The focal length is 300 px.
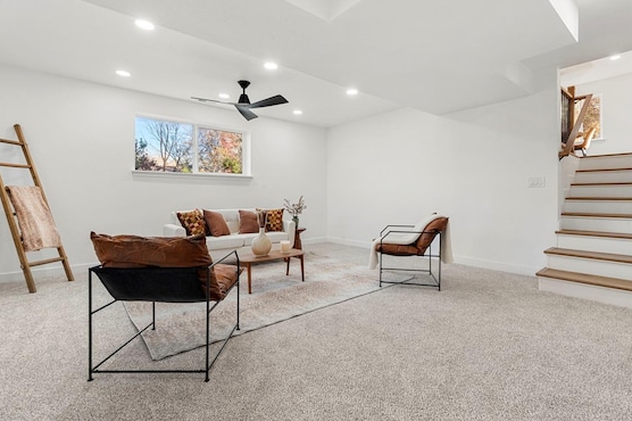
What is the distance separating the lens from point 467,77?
325cm

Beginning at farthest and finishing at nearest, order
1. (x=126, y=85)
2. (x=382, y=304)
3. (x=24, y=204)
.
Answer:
(x=126, y=85)
(x=24, y=204)
(x=382, y=304)

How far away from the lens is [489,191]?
4239 millimetres

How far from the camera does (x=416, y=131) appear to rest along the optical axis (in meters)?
5.12

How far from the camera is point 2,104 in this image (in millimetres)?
3697

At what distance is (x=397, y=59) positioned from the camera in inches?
110

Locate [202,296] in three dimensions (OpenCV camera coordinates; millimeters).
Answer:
(-646, 489, 1782)

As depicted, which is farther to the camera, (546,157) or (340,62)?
(546,157)

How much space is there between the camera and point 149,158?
4.91 meters

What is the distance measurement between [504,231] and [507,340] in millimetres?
2422

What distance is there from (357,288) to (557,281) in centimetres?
205

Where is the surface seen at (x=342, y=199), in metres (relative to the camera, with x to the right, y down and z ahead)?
(0.59, -0.24, 6.53)

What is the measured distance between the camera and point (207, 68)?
3683 millimetres

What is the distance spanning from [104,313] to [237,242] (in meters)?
1.97

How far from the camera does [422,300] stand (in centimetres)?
293

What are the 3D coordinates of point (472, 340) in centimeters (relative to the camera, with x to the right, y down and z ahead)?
(109, 90, 212)

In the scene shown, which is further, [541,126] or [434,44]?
[541,126]

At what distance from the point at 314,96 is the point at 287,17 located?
2556 millimetres

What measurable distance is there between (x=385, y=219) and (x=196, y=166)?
3.52 meters

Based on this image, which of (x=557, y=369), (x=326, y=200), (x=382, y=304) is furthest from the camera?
(x=326, y=200)

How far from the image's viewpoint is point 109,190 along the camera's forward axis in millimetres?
4426

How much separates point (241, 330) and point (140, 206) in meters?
3.28
